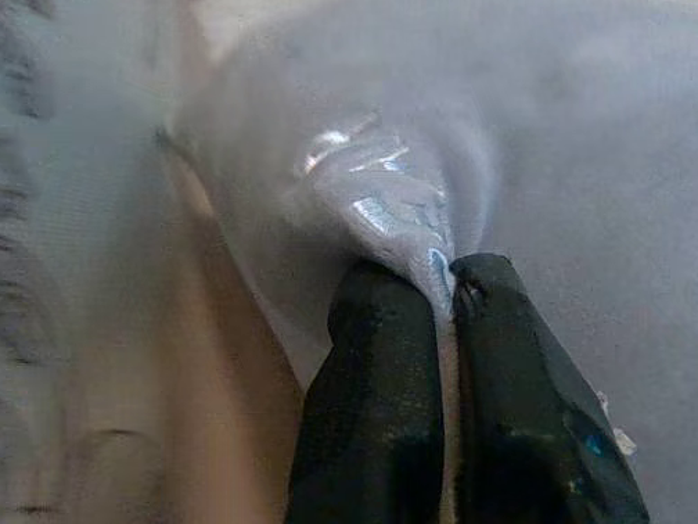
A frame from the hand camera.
Please verify whether the lens is less than 0.2 metres from the surface at column 323, row 122.
Answer:
yes
Please verify whether the lens is less than 0.03 metres from the surface at column 413, row 381.
Answer:
no
Please verify whether the lens is less than 0.027 metres from the surface at column 562, row 386.
Answer:
no
Please verify whether the lens is less than 0.2 metres from the surface at column 359, row 168.
Answer:
yes
Please verify whether the lens is less than 0.2 metres from the surface at column 326, row 232.
Answer:
yes
Please verify whether the lens is less than 0.03 metres from the surface at column 362, row 401.
Answer:
no
